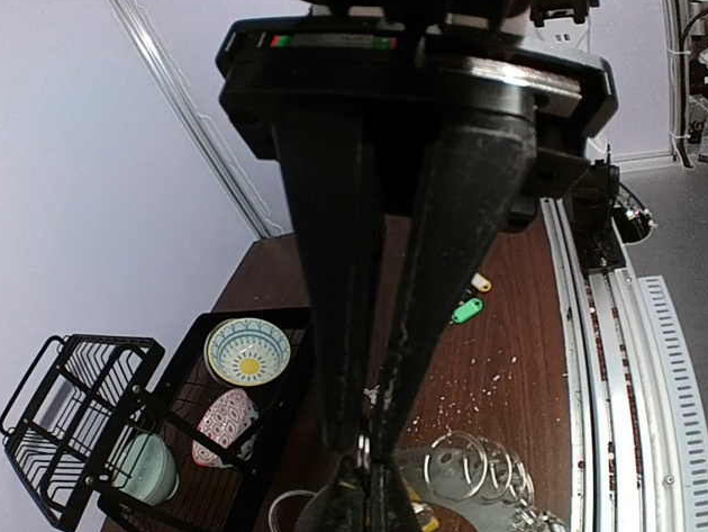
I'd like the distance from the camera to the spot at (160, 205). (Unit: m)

around 0.738 m

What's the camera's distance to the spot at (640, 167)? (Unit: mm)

around 569 mm

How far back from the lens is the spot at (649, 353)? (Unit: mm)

around 341 mm

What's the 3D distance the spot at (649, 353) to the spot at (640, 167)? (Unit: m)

around 0.427 m

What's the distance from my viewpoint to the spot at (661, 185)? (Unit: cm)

around 51.4 cm

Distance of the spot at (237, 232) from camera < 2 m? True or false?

true

